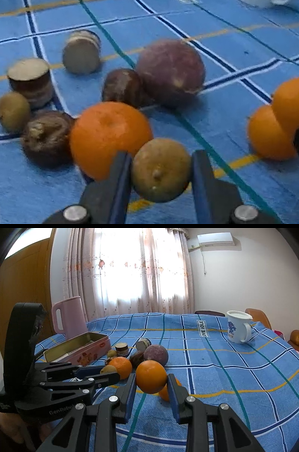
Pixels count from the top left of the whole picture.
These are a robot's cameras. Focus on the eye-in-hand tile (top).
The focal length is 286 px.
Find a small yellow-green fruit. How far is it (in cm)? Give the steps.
Pixel: (161, 170)
Edges: (161, 137), (161, 203)
Apparent size = 203 - 137 = 66 px
Actual size: about 2.7 cm
Depth = focal length * actual size / apparent size = 286 * 2.7 / 66 = 11.7 cm
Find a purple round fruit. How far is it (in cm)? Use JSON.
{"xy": [170, 73], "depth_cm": 19.1}
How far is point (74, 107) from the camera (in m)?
0.209
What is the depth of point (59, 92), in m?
0.223
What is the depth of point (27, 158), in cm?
16.5
